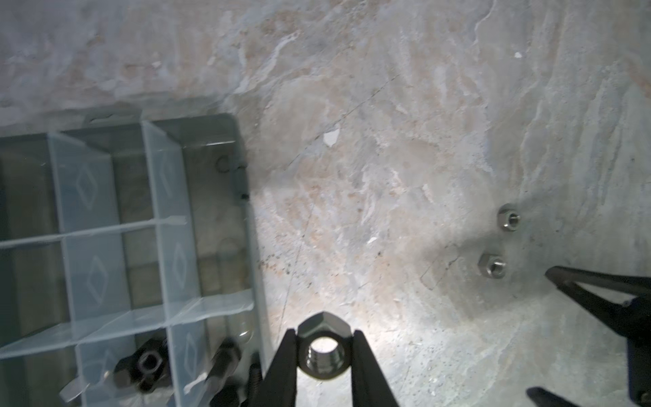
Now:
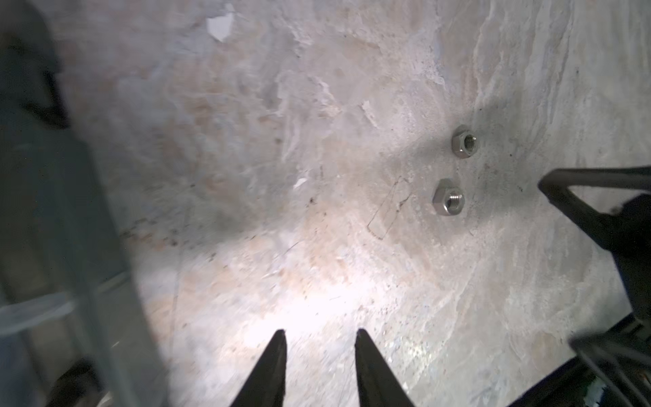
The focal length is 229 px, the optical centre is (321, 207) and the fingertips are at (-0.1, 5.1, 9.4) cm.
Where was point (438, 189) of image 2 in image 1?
[483, 255]
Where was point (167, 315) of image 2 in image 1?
[277, 320]
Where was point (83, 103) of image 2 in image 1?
[252, 184]
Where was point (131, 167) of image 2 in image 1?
[271, 222]
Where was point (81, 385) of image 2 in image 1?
[230, 354]
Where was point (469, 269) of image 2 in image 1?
[512, 328]
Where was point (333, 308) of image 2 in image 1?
[389, 338]
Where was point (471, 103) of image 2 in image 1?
[517, 186]
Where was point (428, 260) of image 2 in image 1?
[472, 313]
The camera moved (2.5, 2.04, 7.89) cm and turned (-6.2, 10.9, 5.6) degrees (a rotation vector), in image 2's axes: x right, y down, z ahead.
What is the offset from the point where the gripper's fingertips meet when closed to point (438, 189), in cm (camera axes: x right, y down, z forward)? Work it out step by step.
Match in image 1: (483, 255)
Lens distortion: small, but non-square pixels can throw off triangulation
Estimated depth ≈ 21.3 cm
Right of the camera = (x - centre x) · depth / focal length = (438 - 321) · 21.3 / 229 = 10.9 cm
Down from the camera = (y - centre y) · depth / focal length = (189 - 207) · 21.3 / 229 = -1.7 cm
Offset = (right, down, depth) - fingertips = (10.9, -1.7, 21.3) - (-0.1, 5.1, 9.4) = (11.0, -6.8, 11.9) cm
If I closed now, would that point be between the fingertips? no
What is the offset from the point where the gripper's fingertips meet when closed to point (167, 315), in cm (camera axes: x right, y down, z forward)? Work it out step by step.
Match in image 1: (277, 320)
Lens distortion: small
Without the rotation = (277, 320) rotated by (6.2, -10.9, -5.6) degrees = (243, 301)
Parallax in x = 243 - 167 = 76 px
Pixels from centre = 243 - 321 = -78 px
Depth = (focal length · move right - pixels from centre · move ahead) / parallax = (229 · 2.5 - (-78) · 7.89) / 76 = (572.5 - (-615.42)) / 76 = 1187.92 / 76 = 15.6 cm
Right of the camera ≈ -10.5 cm
Down from the camera ≈ 6.9 cm
Offset = (right, down, depth) - fingertips = (-10.5, 6.9, 15.6) - (-0.1, 5.1, 9.4) = (-10.4, 1.8, 6.2) cm
If I closed now, would that point be between the fingertips? no
